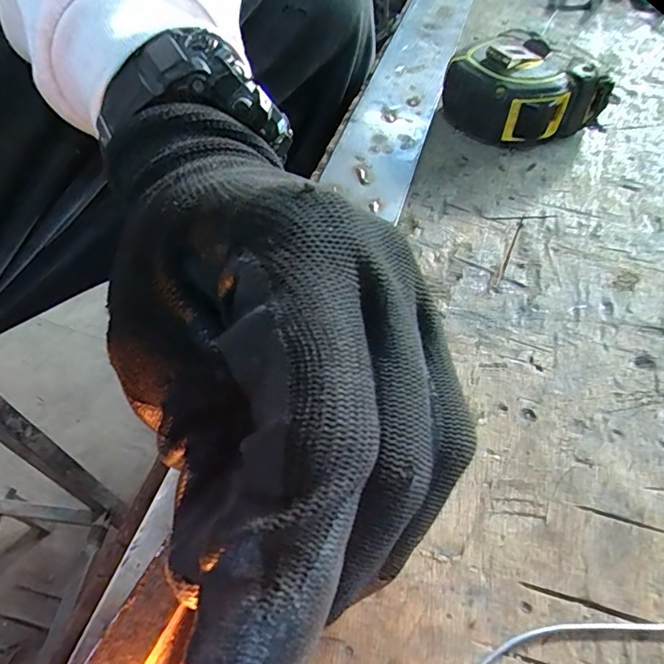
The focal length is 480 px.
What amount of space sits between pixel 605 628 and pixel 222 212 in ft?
0.487

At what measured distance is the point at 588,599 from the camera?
0.137m

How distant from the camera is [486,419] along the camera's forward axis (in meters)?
0.171

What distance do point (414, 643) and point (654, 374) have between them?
13.1 centimetres

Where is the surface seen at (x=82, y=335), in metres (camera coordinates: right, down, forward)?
(-0.586, 0.008, 1.121)

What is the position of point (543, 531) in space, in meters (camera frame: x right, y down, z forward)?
(0.065, 0.062, 0.148)

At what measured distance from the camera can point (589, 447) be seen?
0.163 meters

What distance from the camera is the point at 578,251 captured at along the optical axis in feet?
0.718

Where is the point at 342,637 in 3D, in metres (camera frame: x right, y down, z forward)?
(0.003, 0.084, 0.131)

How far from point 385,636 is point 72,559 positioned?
0.901 meters

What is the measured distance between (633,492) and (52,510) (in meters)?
0.775

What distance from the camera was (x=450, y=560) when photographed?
5.61 inches

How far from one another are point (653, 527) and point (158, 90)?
206 millimetres

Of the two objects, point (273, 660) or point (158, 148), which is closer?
point (273, 660)

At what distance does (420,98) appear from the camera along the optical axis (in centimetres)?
29.6

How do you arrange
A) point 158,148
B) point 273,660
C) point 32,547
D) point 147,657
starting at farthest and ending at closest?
1. point 32,547
2. point 158,148
3. point 147,657
4. point 273,660

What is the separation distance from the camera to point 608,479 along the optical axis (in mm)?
157

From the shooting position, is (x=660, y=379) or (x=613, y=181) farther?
(x=613, y=181)

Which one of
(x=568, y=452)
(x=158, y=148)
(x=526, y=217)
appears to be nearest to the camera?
(x=158, y=148)

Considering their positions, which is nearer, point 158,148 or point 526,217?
point 158,148

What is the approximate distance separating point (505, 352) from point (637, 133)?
0.193m

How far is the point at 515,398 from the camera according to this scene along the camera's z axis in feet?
0.574

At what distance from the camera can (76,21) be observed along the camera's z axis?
0.539 feet
